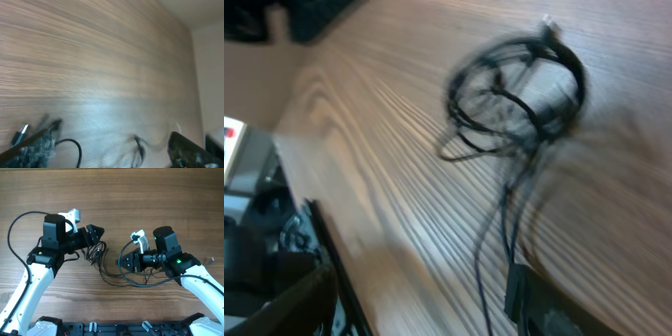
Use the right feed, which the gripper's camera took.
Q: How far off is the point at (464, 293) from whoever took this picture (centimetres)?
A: Around 26.2 cm.
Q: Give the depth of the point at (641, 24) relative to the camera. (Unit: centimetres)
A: The depth is 21.5 cm.
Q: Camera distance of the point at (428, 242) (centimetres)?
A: I'd say 30.3 cm.
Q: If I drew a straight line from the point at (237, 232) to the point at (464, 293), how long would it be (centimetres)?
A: roughly 26.3 cm
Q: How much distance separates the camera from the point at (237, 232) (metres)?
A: It's 0.325 m away.
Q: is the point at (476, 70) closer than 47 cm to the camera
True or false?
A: True.
